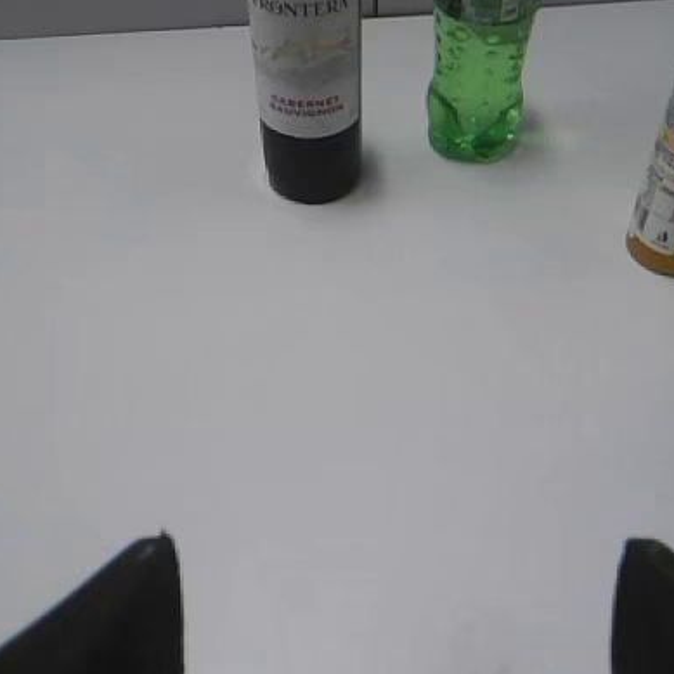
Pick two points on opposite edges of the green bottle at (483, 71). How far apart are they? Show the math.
Actual size ~ 5.4 cm
Endpoints: (435, 68), (520, 74)
Apparent size = sqrt((520 - 435)**2 + (74 - 68)**2) = 85 px
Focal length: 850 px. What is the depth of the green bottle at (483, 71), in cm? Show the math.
Distance = focal length * actual size / apparent size = 850 * 5.4 / 85 = 54.0 cm
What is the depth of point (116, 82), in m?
0.645
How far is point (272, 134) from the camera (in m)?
0.528
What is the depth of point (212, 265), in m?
0.515
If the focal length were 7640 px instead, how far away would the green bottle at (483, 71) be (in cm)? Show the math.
Distance = focal length * actual size / apparent size = 7640 * 5.4 / 85 = 485.4 cm
